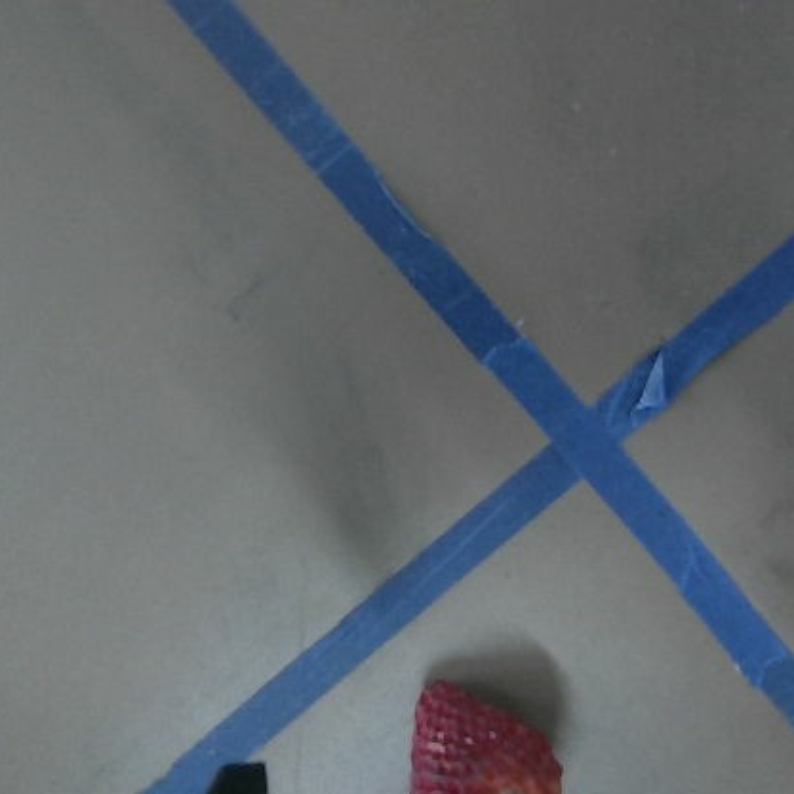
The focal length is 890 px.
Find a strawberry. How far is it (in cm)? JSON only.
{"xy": [486, 770], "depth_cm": 17.0}
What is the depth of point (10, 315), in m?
0.185
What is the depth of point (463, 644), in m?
0.190
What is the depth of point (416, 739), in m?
0.185
